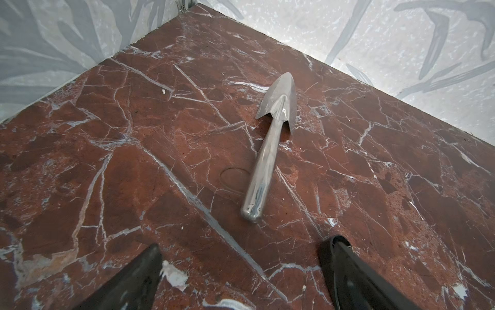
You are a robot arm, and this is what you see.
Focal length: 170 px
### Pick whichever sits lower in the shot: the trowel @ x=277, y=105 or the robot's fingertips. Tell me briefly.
In the shot, the robot's fingertips appear lower than the trowel @ x=277, y=105.

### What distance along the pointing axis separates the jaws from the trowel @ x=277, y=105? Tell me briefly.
Roughly 20.2 centimetres ahead of the tips.

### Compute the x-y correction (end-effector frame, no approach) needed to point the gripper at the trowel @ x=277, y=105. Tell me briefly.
Just 5.0 centimetres to the right and 3.2 centimetres up.

